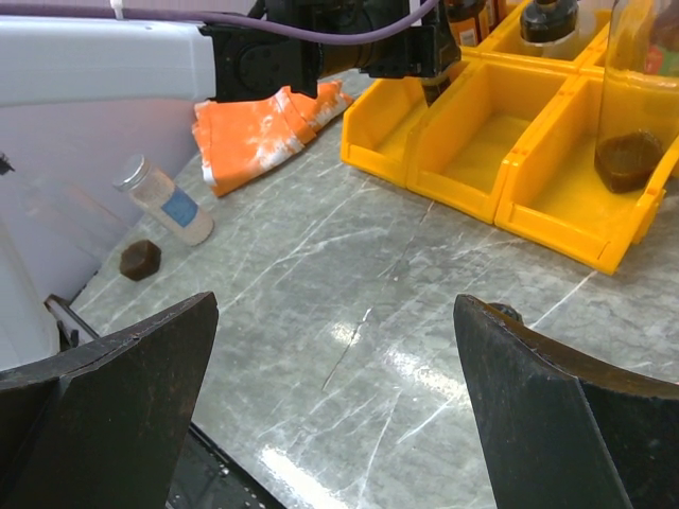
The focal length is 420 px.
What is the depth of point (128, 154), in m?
0.76
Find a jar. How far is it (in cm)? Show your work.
Pixel: (152, 190)
Opposite edges: (124, 167), (208, 235)
Size in pixels = sqrt((208 - 124)^2 + (235 - 167)^2) = 108 px
Real size: about 15.1 cm
Distance from the camera = focal length * real size / size in pixels = 420 * 15.1 / 108 = 58.7 cm
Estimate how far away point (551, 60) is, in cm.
45.1
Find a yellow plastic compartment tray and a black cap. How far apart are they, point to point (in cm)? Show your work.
Yellow plastic compartment tray: pixel (465, 140), depth: about 53.6 cm
Black cap: pixel (547, 21), depth: about 44.3 cm
Gap across the image: about 12.2 cm
Depth gap = 53.6 - 44.3 = 9.3 cm
Total distance = sqrt(gap across the image^2 + depth gap^2) = sqrt(12.2^2 + 9.3^2) = 15.3 cm
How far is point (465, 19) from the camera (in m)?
0.52
